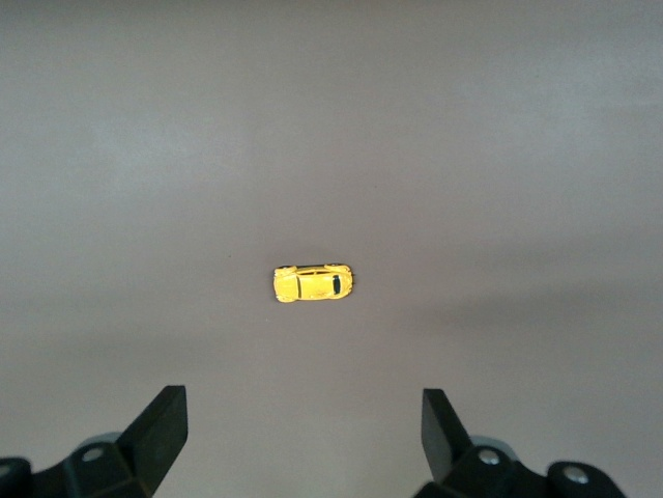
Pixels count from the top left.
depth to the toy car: 52.0 cm
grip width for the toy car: 4.4 cm
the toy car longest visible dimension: 10.5 cm
